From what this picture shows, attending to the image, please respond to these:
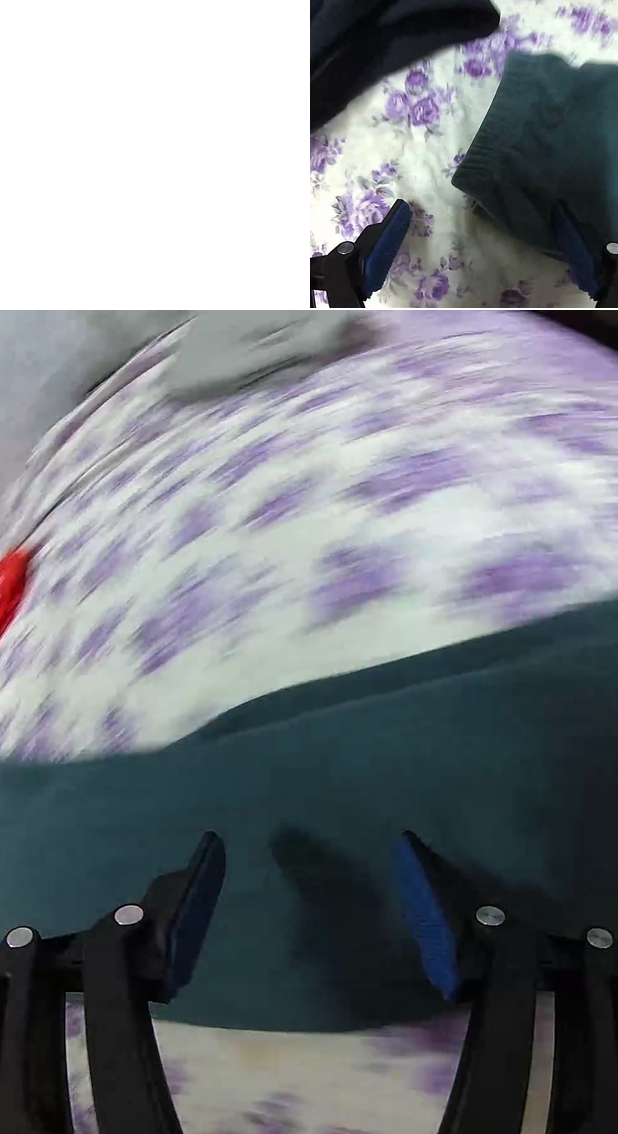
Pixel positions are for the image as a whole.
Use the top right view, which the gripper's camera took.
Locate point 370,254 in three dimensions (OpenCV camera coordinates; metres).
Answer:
(-0.035, 0.037, 0.072)

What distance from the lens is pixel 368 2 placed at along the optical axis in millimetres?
105

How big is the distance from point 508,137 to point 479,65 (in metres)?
0.074

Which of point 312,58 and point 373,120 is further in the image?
point 373,120

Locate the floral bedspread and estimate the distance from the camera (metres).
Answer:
[415, 162], 0.137 metres

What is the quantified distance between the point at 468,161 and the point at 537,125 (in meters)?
0.042

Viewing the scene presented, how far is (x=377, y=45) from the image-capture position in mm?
134

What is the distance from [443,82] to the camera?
0.498 feet

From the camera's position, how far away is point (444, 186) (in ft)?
0.445

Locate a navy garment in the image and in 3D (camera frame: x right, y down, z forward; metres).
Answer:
(347, 7), at (-0.069, -0.083, 0.097)

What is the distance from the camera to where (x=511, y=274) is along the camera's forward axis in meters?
0.124

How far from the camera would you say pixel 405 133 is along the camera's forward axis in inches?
5.59

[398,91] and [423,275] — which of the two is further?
[398,91]

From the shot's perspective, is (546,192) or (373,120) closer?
(546,192)

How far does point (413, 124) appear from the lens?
5.65 inches

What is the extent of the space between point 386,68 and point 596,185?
156mm

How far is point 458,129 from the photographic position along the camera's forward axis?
14.6cm

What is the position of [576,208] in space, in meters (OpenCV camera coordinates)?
(0.060, 0.030, 0.109)
